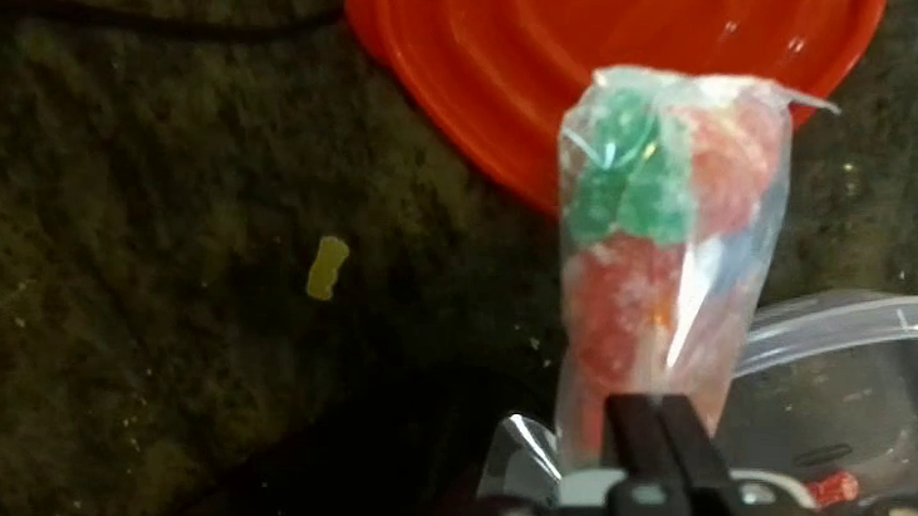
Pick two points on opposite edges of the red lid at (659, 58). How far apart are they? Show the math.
Real size: about 17.0 cm
Edges: (377, 58), (858, 58)
Apparent size = 858 - 377 = 481 px
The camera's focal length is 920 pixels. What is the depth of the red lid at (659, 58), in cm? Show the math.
Depth = focal length * real size / apparent size = 920 * 17.0 / 481 = 32.5 cm
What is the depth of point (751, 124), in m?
0.169
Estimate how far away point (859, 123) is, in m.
0.338
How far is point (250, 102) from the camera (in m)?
0.379
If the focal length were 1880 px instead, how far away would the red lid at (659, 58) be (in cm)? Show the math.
Depth = focal length * real size / apparent size = 1880 * 17.0 / 481 = 66.4 cm
